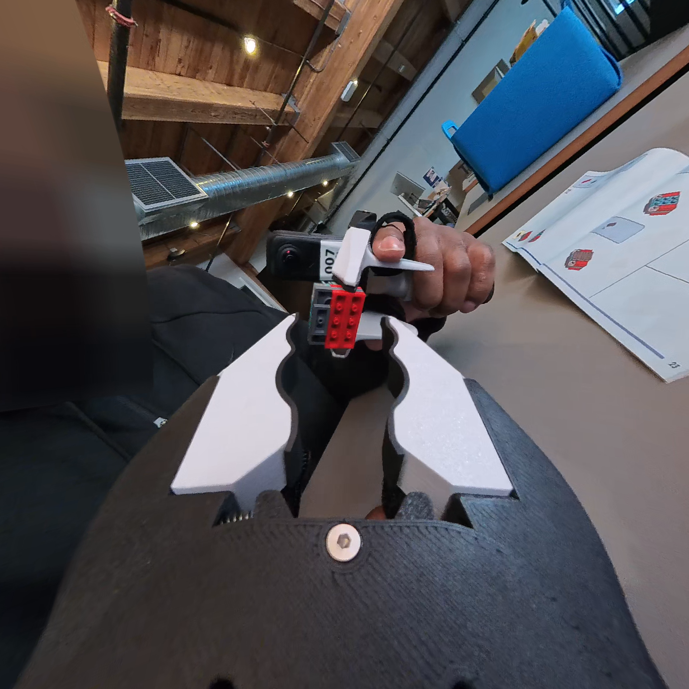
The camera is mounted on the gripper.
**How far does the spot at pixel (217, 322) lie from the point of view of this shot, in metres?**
0.384 metres

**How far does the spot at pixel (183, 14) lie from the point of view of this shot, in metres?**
2.443 metres

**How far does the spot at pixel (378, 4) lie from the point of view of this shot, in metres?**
3.466 metres

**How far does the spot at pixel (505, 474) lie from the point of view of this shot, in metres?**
0.067 metres

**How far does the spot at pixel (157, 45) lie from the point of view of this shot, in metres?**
2.476 metres

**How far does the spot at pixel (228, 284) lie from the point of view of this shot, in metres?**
0.462 metres

